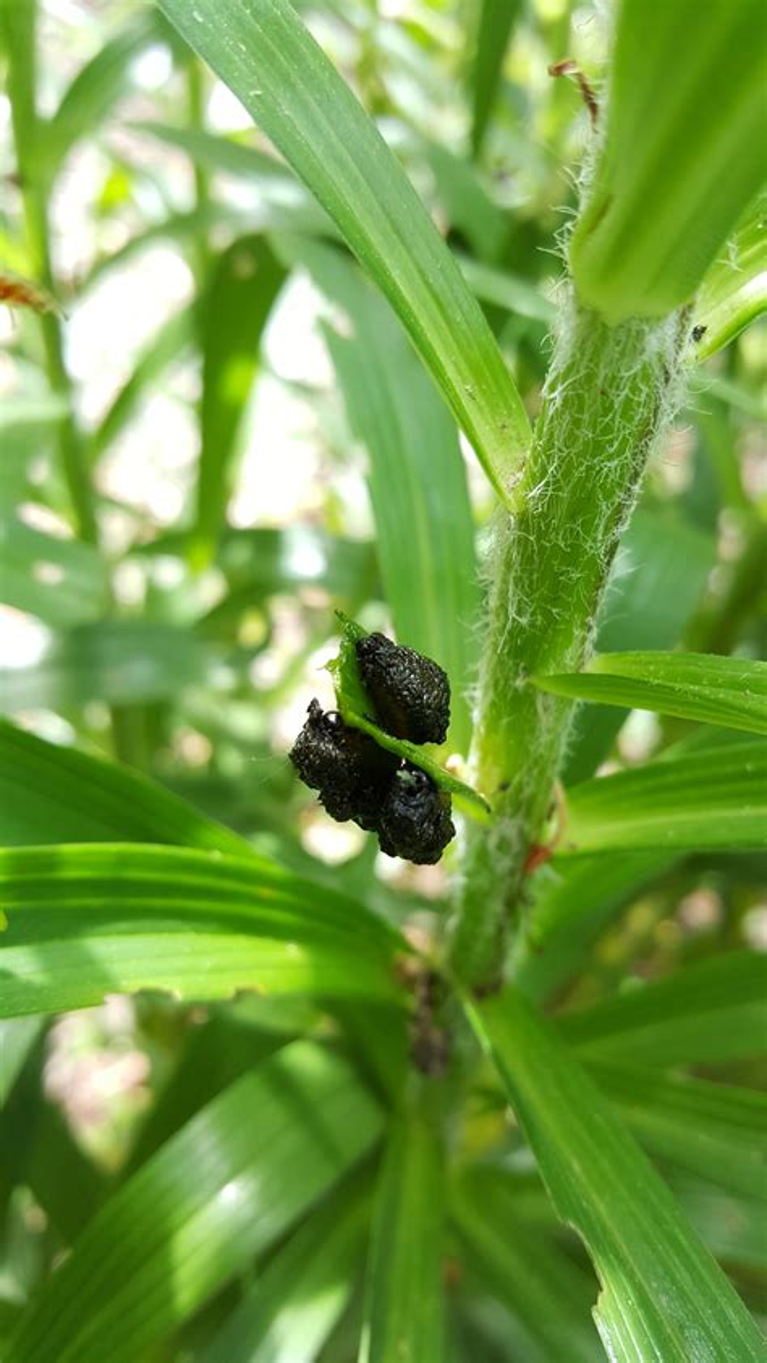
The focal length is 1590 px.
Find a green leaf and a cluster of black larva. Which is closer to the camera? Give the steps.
Green leaf: at (406, 481), depth ≈ 15.2 cm
Cluster of black larva: at (376, 768), depth ≈ 10.7 cm
Compare the depths: 10.7 < 15.2
Answer: cluster of black larva
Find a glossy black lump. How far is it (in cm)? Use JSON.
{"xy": [343, 768], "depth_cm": 10.5}
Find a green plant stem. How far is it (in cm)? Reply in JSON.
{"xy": [555, 599], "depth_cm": 11.3}
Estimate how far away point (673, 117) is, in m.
0.087
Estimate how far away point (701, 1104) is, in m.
0.150
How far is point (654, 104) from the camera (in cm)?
8.7
